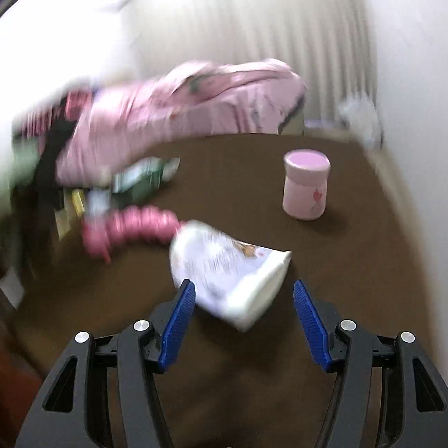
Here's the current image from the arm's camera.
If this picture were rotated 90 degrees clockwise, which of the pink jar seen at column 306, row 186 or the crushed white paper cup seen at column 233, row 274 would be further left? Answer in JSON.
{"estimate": "the crushed white paper cup"}
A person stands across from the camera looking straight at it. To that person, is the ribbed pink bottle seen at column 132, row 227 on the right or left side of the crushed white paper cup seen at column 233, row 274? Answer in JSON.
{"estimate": "right"}
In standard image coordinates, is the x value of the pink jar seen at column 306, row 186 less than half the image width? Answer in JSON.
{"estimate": "no"}
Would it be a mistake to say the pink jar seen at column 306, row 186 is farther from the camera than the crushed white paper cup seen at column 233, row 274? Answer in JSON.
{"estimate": "no"}
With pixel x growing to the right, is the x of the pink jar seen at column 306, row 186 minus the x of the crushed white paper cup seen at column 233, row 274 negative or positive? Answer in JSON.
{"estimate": "positive"}
